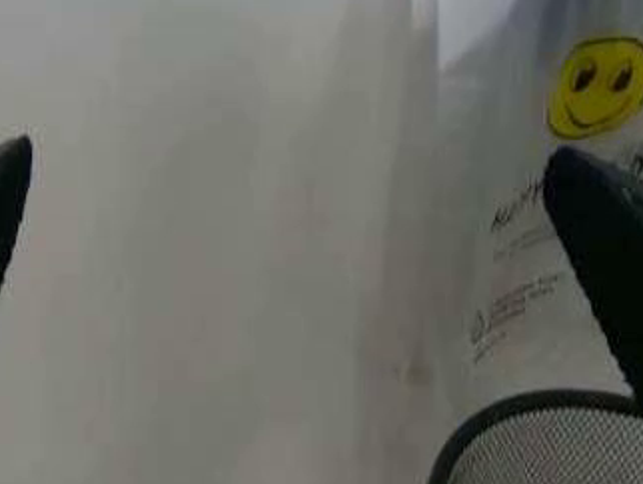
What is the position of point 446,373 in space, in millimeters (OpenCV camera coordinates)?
(103, 81, 576)

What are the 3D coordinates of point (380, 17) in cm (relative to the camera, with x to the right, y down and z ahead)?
(4.4, -12.5, 48.3)

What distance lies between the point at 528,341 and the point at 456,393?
2.66 inches

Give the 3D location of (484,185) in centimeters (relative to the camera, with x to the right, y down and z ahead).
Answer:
(12.2, -3.3, 51.2)

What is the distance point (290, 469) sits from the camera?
0.586 m

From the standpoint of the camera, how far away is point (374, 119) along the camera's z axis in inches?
19.73

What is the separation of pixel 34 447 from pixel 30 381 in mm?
48

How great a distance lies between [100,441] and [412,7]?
36.8 centimetres

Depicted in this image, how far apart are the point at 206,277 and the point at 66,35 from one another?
0.178 metres

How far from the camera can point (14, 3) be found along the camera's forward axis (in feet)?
1.441

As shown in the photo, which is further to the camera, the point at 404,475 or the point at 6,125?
the point at 404,475

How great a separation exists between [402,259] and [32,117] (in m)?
0.298

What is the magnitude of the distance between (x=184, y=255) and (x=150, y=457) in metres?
0.144

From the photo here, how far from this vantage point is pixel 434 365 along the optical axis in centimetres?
57.0

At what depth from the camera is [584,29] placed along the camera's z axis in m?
0.488

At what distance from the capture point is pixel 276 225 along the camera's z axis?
0.519m

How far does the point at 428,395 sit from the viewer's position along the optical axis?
0.582 meters

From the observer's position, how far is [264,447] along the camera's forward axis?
1.889ft

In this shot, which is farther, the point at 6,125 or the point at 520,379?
the point at 520,379

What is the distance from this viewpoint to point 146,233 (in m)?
0.505
